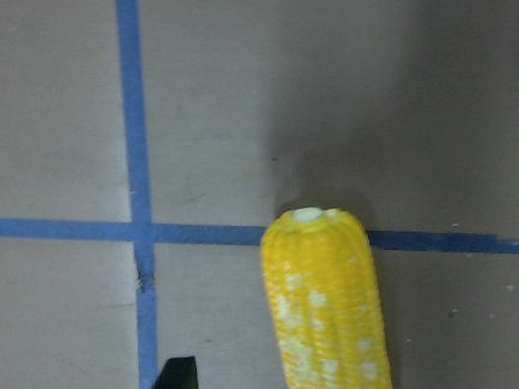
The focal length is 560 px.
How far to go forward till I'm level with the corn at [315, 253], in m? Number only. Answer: 0.065
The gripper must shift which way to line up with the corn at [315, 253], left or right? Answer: left
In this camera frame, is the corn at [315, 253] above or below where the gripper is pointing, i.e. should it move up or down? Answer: up
